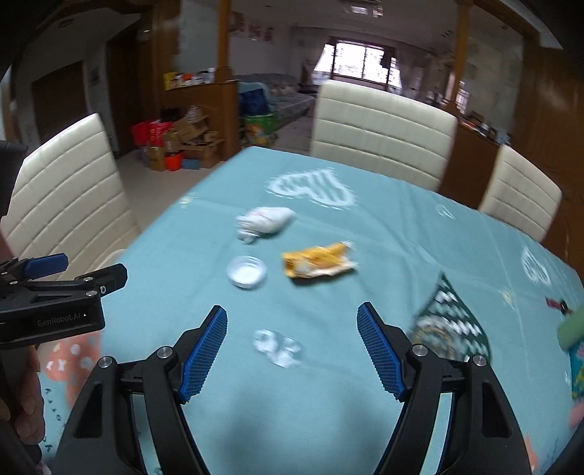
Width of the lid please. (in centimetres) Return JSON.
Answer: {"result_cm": 4.6}
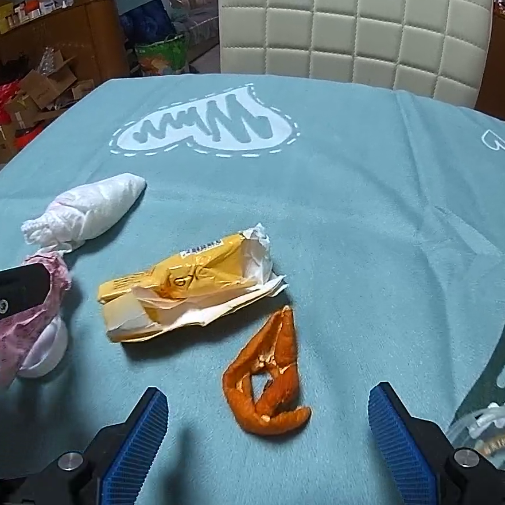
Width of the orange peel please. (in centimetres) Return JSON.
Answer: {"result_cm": 3.1}
